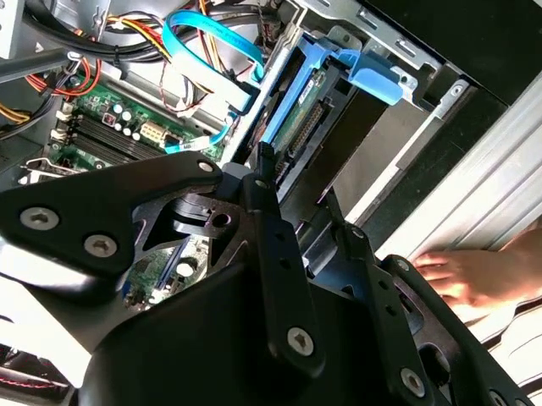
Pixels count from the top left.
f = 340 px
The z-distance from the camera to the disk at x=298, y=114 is 0.147 meters.
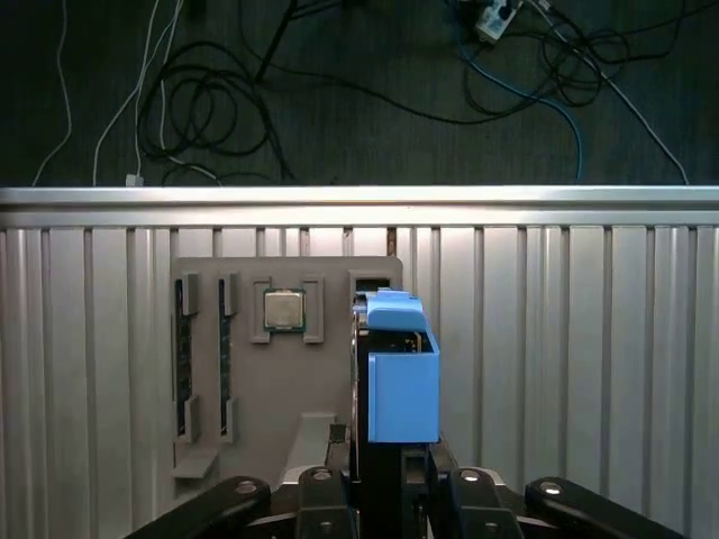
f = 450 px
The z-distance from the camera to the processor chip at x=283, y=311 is 0.386 meters.
